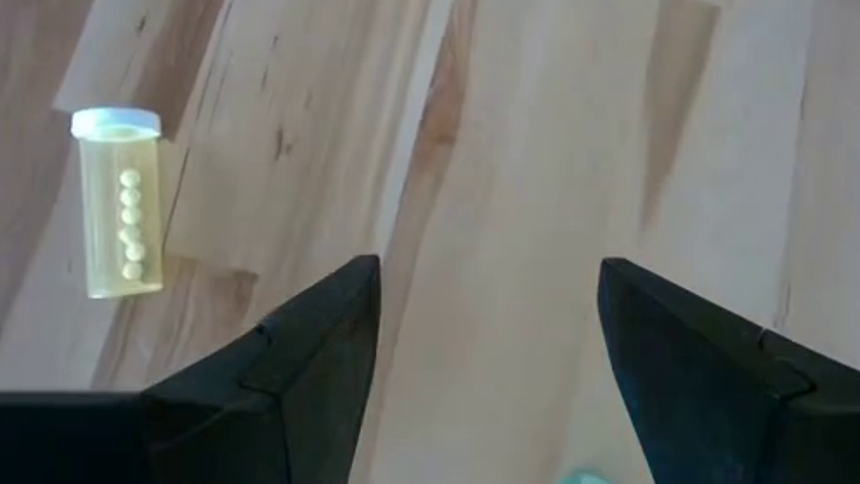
the depth at the yellow bottle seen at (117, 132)?
194 mm
State the up/down offset of the yellow bottle from the gripper's pointing line in the end effector's frame.
7 mm up
How far laterally do the gripper fingers have to travel to be aligned with the yellow bottle?
126 mm left
